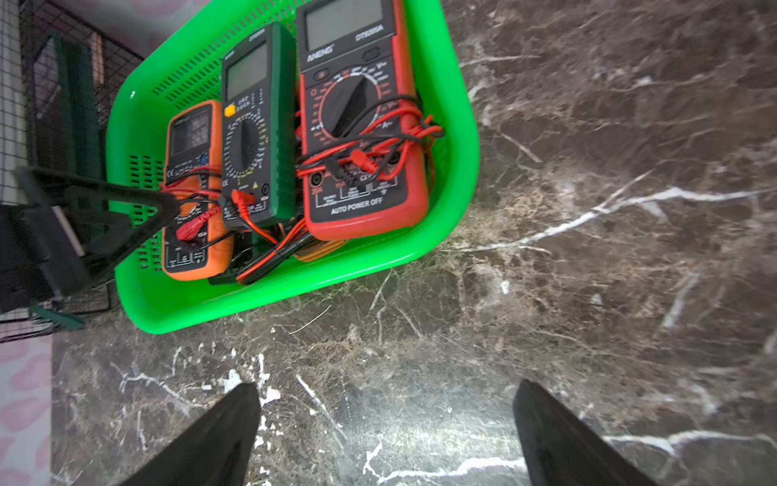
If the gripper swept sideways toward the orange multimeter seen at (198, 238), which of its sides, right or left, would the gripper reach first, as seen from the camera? Right
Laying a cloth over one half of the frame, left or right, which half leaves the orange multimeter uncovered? Right
